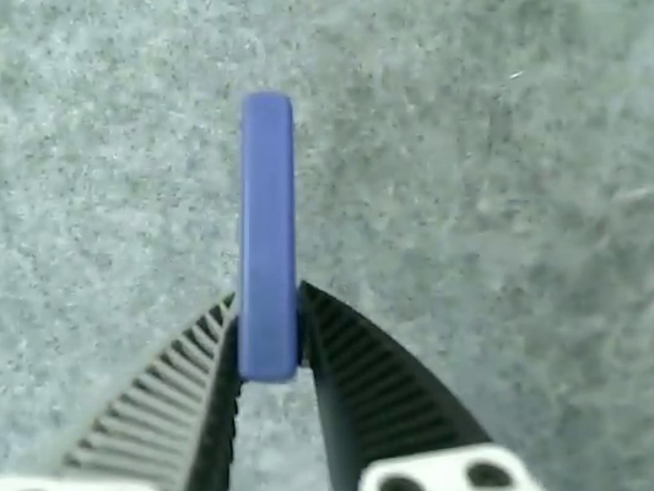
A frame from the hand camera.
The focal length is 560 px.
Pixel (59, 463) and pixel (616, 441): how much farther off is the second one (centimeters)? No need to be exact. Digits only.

8

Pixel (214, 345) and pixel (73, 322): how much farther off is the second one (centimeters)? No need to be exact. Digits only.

4

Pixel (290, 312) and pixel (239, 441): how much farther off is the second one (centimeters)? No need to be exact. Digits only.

5

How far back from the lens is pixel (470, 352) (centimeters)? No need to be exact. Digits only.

15

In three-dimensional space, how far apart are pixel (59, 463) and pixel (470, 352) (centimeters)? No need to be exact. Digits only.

10

